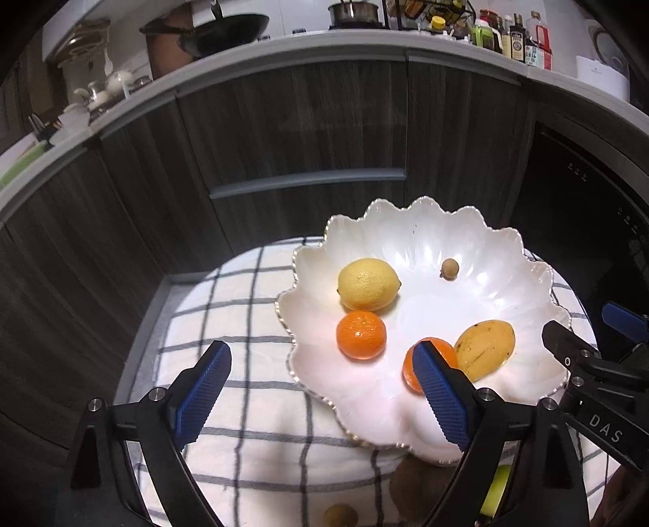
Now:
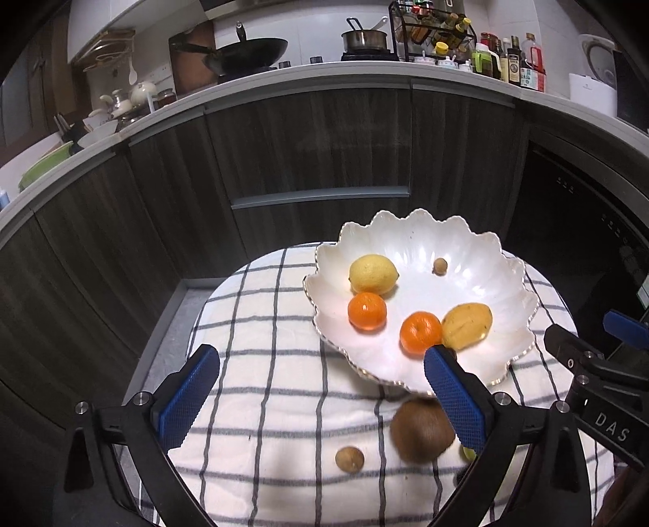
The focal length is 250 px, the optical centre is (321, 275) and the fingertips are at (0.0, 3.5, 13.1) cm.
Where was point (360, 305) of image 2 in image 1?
[352, 330]
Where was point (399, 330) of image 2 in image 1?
[402, 360]
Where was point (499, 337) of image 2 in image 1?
[523, 363]
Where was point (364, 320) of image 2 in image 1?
[357, 348]
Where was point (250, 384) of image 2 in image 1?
[221, 425]
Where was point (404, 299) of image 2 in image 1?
[407, 313]
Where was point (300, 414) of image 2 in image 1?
[281, 463]
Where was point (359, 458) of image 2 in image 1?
[352, 516]
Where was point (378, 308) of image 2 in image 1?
[375, 333]
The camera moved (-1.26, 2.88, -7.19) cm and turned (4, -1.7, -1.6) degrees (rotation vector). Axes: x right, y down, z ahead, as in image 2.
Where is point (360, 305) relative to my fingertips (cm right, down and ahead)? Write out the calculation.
Match in image 1: (352, 330)
Lens distortion: small
With the camera's turn undone = (352, 330) rotated by (-4, 1.7, 1.6) degrees = (358, 350)
Disparity in y = 350 - 305 = 45 px
Pixels from centre = 350 - 275 = 75 px
Depth = (focal length * move down - pixels from centre * move ahead) / disparity = (250 * 2.88 - 75 * (-7.19)) / 45 = (720 - (-539.25)) / 45 = 1259.25 / 45 = 28.0 cm
Right of the camera = (x - centre x) * depth / focal length = (360 - 321) * 28.0 / 250 = 4.4 cm
Down from the camera = (y - centre y) * depth / focal length = (305 - 275) * 28.0 / 250 = 3.4 cm
Offset = (right, down, depth) - fingertips = (4.4, 3.4, 28.0) - (0.0, 3.5, 13.1) = (4.4, -0.1, 14.9) cm
Would the fingertips close on that exact spot? no
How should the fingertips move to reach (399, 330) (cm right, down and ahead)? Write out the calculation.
Match in image 1: (402, 360)
Lens distortion: small
With the camera's turn undone = (402, 360) rotated by (-4, 1.7, 1.6) degrees = (410, 383)
Disparity in y = 383 - 330 = 53 px
Pixels from centre = 383 - 275 = 108 px
Depth = (focal length * move down - pixels from centre * move ahead) / disparity = (250 * 2.88 - 108 * (-7.19)) / 53 = (720 - (-776.52)) / 53 = 1496.52 / 53 = 28.2 cm
Right of the camera ~ 9.3 cm
Down from the camera ~ 6.6 cm
Offset = (right, down, depth) - fingertips = (9.3, 6.6, 28.2) - (0.0, 3.5, 13.1) = (9.3, 3.1, 15.1) cm
Would the fingertips close on that exact spot? no
